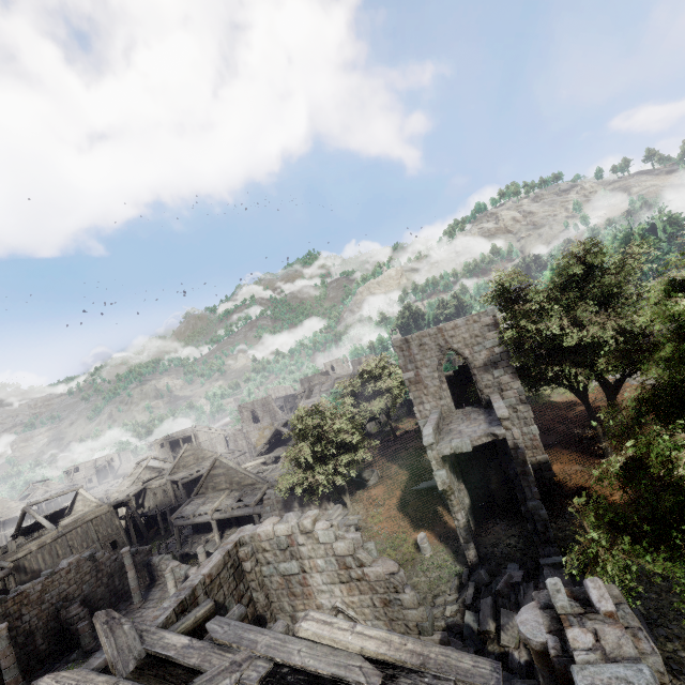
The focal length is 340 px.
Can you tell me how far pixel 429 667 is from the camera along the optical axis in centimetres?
662

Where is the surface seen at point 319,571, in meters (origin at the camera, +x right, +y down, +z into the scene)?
(-0.75, 7.44, 11.15)

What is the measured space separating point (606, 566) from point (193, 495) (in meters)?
32.7

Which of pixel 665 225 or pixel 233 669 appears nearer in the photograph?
pixel 233 669

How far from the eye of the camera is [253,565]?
1162cm

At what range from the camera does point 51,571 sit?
22266 mm

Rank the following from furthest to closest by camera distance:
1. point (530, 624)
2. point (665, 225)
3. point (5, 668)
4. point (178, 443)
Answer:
point (178, 443), point (665, 225), point (5, 668), point (530, 624)

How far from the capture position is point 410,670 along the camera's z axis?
21.8 feet

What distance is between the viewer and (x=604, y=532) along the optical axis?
22.4ft

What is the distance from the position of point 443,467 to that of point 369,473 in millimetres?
13448

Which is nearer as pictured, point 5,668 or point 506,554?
point 506,554

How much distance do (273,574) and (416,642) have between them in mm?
6185

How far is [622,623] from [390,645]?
173 inches

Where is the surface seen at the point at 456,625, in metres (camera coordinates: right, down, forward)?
(4.13, 10.25, 12.41)

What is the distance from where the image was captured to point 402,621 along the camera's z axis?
33.9ft

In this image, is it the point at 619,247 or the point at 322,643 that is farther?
the point at 619,247

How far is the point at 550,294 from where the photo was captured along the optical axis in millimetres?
18016

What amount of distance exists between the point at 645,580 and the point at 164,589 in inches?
1142

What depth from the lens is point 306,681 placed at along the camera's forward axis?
21.5ft

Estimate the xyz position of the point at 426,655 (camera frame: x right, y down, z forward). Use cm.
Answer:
(169, 630, 689)

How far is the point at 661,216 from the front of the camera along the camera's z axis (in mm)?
45562

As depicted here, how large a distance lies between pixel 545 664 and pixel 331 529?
6.89 m

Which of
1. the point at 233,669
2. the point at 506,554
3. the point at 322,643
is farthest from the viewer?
the point at 506,554
